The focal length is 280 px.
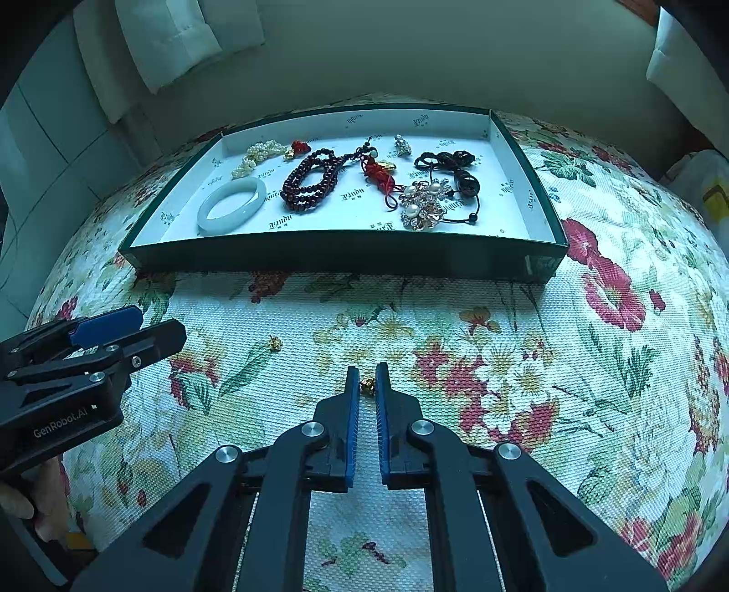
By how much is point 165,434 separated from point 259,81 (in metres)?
0.589

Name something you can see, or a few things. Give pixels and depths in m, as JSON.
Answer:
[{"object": "small gold bead", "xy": [367, 386], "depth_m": 0.127}, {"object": "flowered cloth", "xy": [592, 364], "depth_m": 0.116}]

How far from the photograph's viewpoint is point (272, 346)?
0.145 meters

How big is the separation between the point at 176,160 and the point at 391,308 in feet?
1.759

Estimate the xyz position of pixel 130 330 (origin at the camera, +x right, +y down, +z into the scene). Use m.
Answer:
(-0.164, 0.018, 0.140)

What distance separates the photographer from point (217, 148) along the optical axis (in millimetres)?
277

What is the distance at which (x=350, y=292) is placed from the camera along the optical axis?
0.520 ft

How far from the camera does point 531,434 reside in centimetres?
10.5

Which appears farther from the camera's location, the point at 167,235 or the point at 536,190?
the point at 167,235

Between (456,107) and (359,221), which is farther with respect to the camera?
(456,107)

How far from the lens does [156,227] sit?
210mm

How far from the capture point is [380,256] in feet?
0.481

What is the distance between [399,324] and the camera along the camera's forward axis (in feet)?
0.473

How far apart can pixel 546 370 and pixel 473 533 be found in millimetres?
106

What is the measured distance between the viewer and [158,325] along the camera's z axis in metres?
0.112

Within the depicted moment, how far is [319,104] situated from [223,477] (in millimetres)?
556

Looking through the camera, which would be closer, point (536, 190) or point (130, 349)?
point (130, 349)

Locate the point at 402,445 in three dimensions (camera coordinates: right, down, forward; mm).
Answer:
(10, 42, 75)
